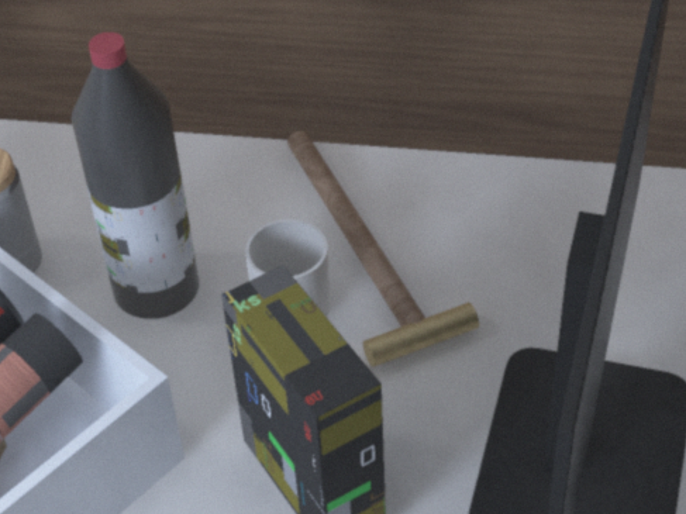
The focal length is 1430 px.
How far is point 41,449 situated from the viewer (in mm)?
1300

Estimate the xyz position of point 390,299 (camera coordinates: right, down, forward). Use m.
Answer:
(0.046, 0.041, 1.385)

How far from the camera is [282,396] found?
1122mm

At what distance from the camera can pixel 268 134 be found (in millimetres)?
1906

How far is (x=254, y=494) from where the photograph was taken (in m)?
1.263

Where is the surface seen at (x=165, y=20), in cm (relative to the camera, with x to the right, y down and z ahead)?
(-22.3, -29.7, 178.8)

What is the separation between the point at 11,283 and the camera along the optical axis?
1315 mm

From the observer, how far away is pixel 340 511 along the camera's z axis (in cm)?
117.3

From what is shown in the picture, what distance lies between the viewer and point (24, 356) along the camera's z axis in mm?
1192

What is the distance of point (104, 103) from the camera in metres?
1.224

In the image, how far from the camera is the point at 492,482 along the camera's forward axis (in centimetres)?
125.1
